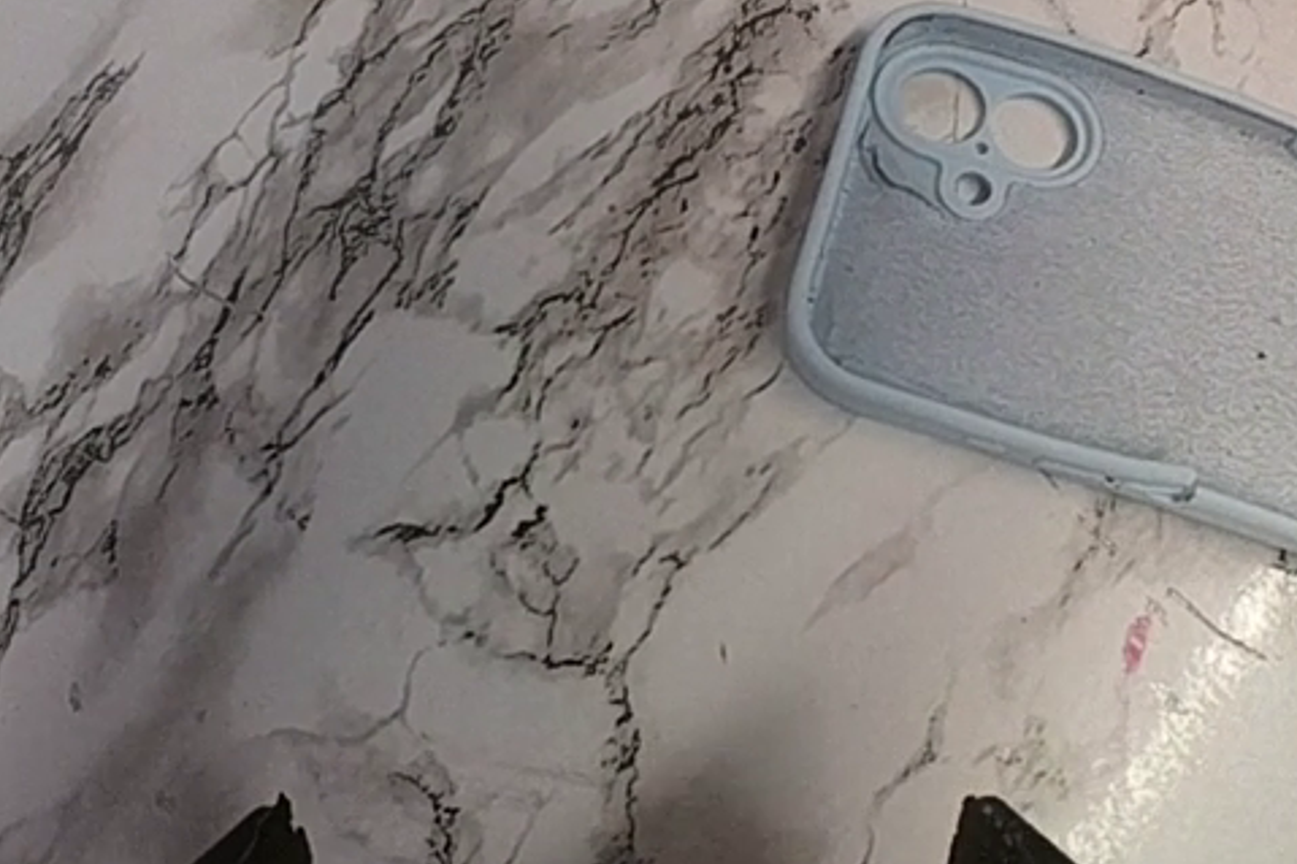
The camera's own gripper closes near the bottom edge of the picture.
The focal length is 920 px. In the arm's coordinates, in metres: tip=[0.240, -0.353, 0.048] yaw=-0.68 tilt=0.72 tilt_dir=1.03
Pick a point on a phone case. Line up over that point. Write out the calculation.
Phone case: pixel (1200, 312)
Where the gripper would land: (661, 804)
Offset right in the image ~ 0.097 m
Offset up in the image ~ 0.074 m
Image right, in the arm's axes = (cos(yaw), sin(yaw)) = (cos(-0.68), sin(-0.68)) = (0.778, -0.629)
Image up, in the arm's axes = (-sin(yaw), cos(yaw)) = (0.629, 0.778)
Move = offset right * image right + offset up * image up = 0.097 * (0.778, -0.629) + 0.074 * (0.629, 0.778) = (0.122, -0.003) m
Goal = tip + move = (0.240, -0.353) + (0.122, -0.003) = (0.362, -0.356) m
Distance to move = sqrt(0.122**2 + (-0.003)**2) = 0.122 m
Lined up to begin with (within 0.02 m)? 0.122 >= 0.02, so no
